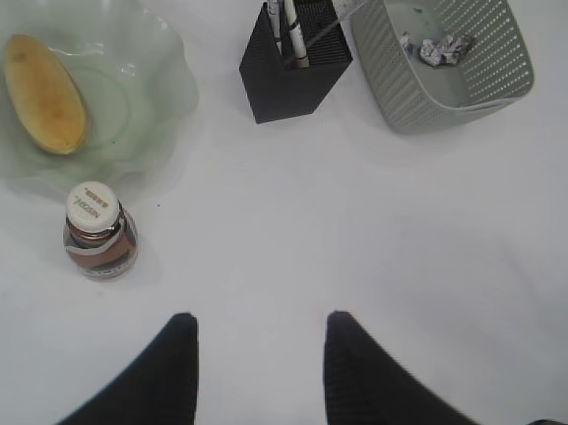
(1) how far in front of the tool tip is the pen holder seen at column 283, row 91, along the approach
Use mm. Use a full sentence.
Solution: The approach depth from the fingertips to the pen holder seen at column 283, row 91 is about 391 mm.
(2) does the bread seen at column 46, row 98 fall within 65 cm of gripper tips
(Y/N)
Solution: Y
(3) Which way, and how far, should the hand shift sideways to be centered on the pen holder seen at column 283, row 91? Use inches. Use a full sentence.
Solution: The lateral offset of the pen holder seen at column 283, row 91 from the gripper fingertips is 0.9 in right.
